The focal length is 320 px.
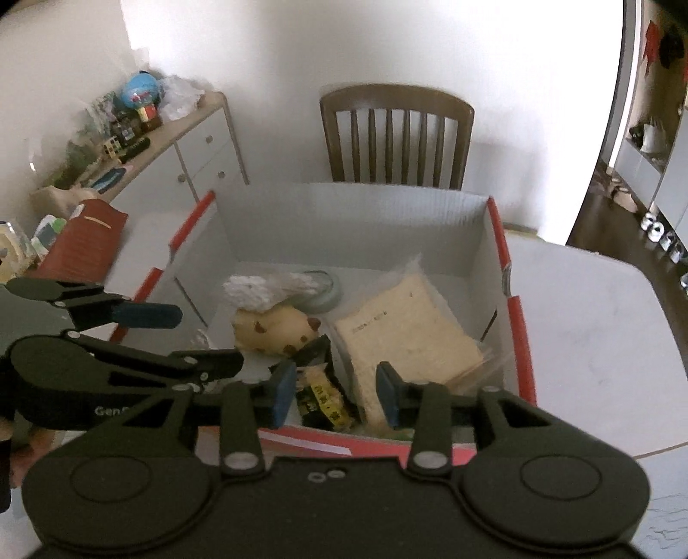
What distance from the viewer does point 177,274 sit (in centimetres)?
26.3

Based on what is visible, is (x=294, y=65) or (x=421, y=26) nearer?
(x=421, y=26)

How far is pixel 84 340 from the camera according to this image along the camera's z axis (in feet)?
0.37

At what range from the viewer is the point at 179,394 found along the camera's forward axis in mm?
83

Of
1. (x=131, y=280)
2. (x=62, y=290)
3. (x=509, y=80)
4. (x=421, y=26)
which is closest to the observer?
(x=62, y=290)

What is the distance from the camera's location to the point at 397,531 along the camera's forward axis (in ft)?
0.13

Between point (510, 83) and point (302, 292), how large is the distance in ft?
2.99

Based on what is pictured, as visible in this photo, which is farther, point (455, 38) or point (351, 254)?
point (455, 38)

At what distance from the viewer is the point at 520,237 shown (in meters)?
0.37

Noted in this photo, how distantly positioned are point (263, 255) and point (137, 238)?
0.878 feet

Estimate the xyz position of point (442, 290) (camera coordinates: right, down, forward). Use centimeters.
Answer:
(10.9, -0.4, 32.4)

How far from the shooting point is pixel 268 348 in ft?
0.88

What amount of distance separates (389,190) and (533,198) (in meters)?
0.99

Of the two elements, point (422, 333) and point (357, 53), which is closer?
point (422, 333)

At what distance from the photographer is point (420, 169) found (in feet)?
3.12

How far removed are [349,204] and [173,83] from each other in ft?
3.24

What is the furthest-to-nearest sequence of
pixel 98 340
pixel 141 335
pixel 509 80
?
pixel 509 80 > pixel 141 335 > pixel 98 340

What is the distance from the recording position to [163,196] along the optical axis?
2.338 feet

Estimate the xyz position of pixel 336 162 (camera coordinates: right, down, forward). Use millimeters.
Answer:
(-3, -431, 990)

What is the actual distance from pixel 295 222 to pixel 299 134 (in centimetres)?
81.6

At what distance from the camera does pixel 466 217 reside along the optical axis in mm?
273

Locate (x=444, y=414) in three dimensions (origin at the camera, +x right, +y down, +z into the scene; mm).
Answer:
(28, 31, 76)

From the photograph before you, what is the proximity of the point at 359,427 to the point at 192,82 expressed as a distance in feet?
3.84
